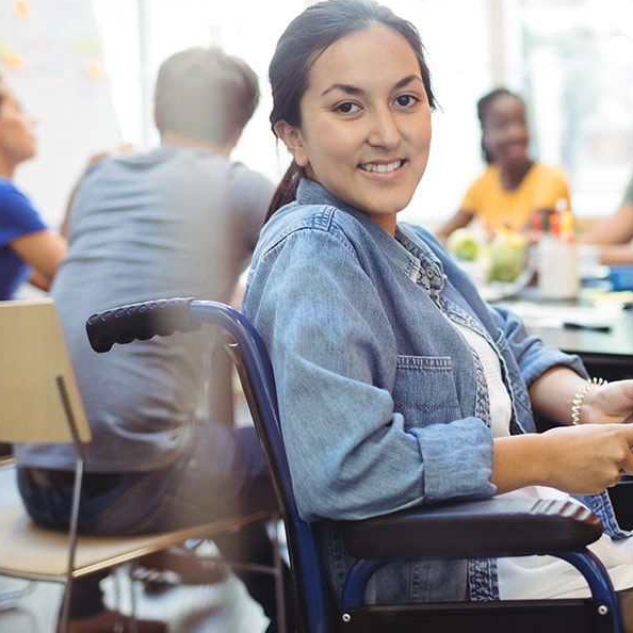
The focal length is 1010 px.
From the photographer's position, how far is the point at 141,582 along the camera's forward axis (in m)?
2.35

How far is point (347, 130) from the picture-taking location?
934 mm

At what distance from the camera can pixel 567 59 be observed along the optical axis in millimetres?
4900

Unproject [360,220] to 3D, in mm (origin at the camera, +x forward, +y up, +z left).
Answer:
(959, 92, -42)

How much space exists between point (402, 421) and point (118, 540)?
778mm

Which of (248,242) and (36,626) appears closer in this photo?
(248,242)

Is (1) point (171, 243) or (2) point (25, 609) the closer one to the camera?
(1) point (171, 243)

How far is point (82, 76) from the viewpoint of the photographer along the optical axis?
364 centimetres

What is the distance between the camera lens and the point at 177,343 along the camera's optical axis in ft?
5.37

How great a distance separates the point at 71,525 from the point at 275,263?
709 millimetres

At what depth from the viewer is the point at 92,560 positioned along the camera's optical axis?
140 centimetres

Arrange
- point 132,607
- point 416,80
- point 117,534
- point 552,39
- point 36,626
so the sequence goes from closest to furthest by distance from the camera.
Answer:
point 416,80
point 117,534
point 132,607
point 36,626
point 552,39

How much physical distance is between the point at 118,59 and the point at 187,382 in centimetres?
220

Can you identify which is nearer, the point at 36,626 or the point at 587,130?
the point at 36,626

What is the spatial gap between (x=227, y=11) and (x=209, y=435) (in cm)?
72

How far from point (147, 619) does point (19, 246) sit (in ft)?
2.67

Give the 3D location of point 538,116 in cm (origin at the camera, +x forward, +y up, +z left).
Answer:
(492, 99, -110)

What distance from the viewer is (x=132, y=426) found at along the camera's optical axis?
1.60 m

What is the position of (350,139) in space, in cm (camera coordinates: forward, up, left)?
(93, 16, -3)

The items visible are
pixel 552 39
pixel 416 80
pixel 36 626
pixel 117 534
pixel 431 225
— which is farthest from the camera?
pixel 552 39

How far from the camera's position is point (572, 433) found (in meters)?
0.86

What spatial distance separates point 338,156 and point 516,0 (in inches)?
166

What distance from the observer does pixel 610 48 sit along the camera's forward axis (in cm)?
490
